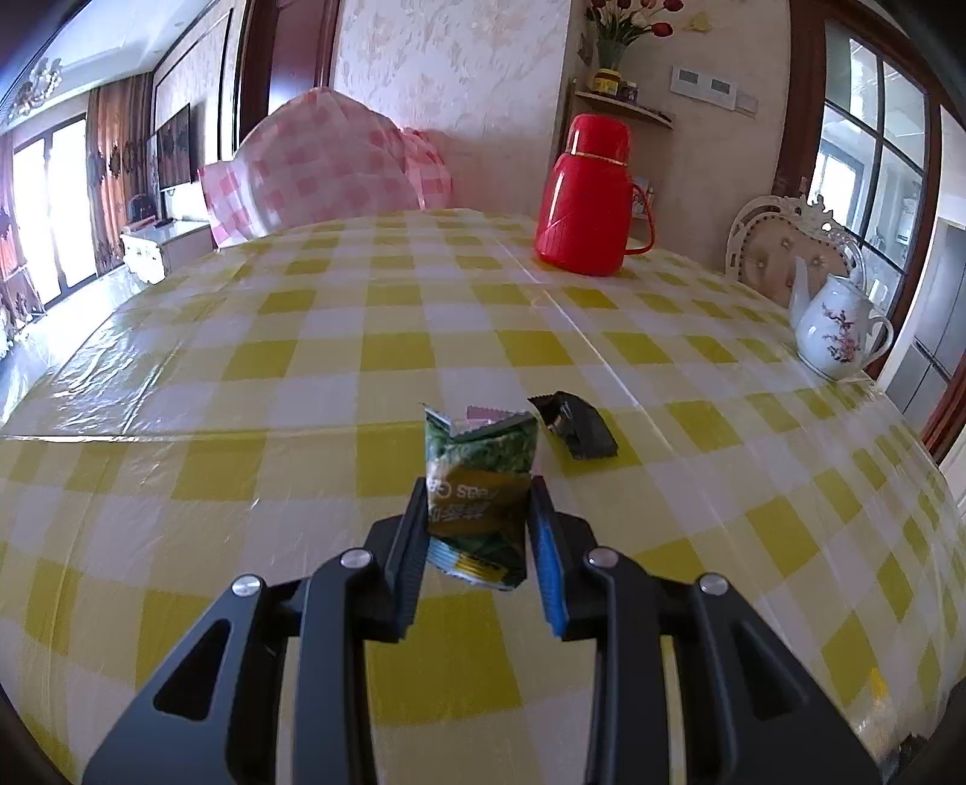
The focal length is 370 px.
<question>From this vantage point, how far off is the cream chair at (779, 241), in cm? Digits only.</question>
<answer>86.5</answer>
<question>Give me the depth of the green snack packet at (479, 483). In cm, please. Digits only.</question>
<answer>11.1</answer>
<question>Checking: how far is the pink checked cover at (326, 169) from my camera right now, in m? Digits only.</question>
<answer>0.825</answer>
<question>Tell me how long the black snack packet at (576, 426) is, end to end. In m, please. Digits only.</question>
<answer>0.052</answer>
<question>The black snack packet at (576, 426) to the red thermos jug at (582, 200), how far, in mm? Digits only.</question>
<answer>374</answer>
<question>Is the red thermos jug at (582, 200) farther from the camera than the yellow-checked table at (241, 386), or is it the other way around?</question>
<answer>red thermos jug</answer>
